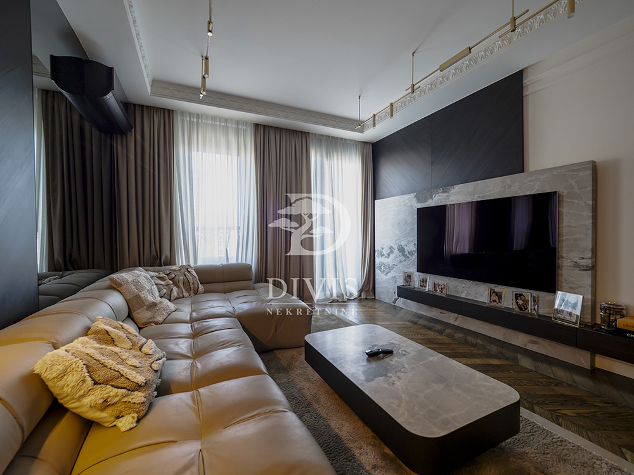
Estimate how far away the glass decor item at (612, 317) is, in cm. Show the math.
Opposite edges: (613, 302), (613, 329)
Physical span ≈ 22.2 cm
Apparent span = 329 − 302 = 27 px
Focal length ≈ 260 px
Distance = focal length × physical span / apparent span = 260 × 22.2 / 27 = 213.8 cm
